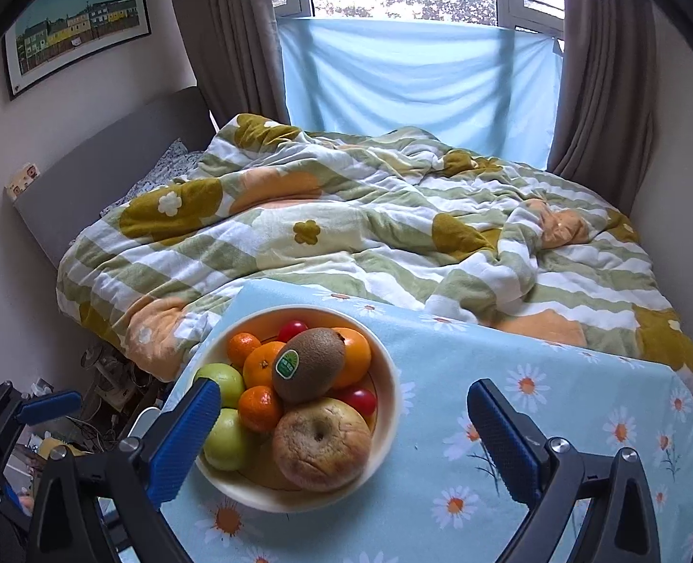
What's the 3D distance the spot at pixel (114, 436) to the spot at pixel (232, 252)? Give it in centimetres. Answer: approx. 105.6 centimeters
What's the 3D distance the spot at pixel (514, 349) to the spot at pixel (471, 127)? Give it in centimetres. Answer: approx. 126.5 centimeters
What's the 3D distance the spot at pixel (315, 293) to the spot at pixel (478, 293)? Give it in centimetres. Answer: approx. 28.5 centimeters
For the spot at pixel (471, 127) and the spot at pixel (478, 293), whose distance to the camera is larger? Answer: the spot at pixel (471, 127)
